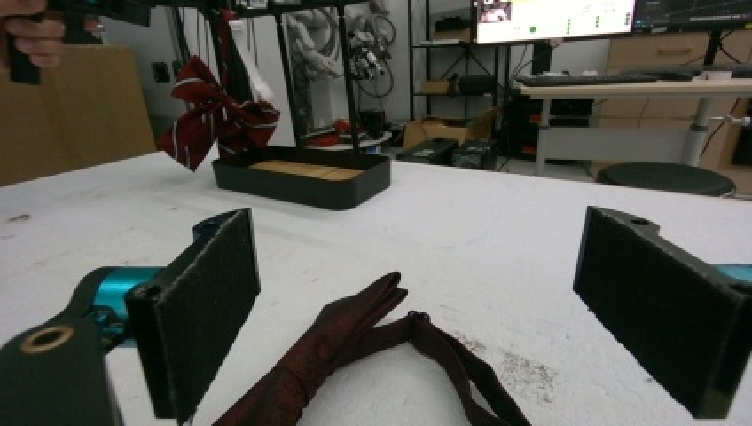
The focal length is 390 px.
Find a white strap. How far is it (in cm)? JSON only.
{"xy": [259, 86], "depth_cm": 43.0}
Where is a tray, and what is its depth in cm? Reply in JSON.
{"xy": [330, 169], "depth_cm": 46.3}
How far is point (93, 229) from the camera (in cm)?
35.1
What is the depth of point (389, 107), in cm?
351.4
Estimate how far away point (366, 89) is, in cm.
353.2
